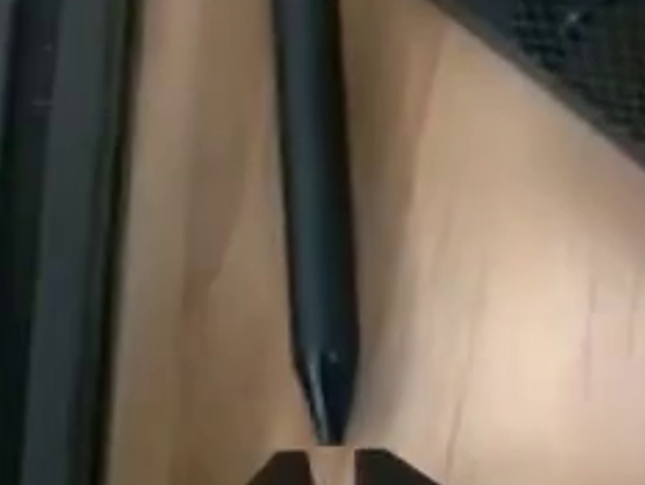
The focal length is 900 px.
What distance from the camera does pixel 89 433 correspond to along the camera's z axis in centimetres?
11.7

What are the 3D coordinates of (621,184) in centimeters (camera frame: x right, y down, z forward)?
(4.3, -0.8, 13.6)

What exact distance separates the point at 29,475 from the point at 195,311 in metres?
0.03

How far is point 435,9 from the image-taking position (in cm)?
14.0

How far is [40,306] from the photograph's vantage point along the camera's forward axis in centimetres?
11.4

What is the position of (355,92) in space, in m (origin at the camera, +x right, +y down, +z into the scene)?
(0.005, -0.022, 0.137)

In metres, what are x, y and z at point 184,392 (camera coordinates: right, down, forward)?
(-0.020, 0.022, 0.128)

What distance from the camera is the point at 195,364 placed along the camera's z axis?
0.13 meters

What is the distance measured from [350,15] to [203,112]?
0.03 metres

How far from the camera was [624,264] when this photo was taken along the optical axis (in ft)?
0.44

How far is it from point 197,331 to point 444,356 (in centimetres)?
3.6

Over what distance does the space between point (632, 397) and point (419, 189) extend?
0.04m

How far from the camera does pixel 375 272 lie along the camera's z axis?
132 mm

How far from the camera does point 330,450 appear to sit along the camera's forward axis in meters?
0.13

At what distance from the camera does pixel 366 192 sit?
0.442 ft

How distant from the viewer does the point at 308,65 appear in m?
0.13

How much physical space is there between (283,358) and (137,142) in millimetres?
39

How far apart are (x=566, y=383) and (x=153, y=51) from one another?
3.07 inches
